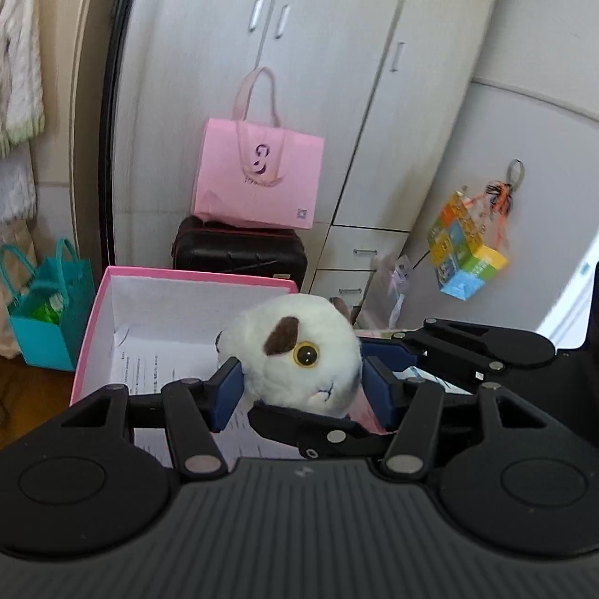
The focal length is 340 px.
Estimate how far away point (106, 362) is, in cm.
30.8
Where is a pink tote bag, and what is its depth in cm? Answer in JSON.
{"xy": [257, 175], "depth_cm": 83.7}
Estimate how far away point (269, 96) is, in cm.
81.9
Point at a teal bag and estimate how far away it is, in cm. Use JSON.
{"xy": [48, 344], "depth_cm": 70.7}
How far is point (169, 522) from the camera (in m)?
0.042
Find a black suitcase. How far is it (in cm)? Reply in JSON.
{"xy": [204, 246], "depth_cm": 83.3}
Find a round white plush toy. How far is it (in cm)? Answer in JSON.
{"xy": [296, 348], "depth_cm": 13.4}
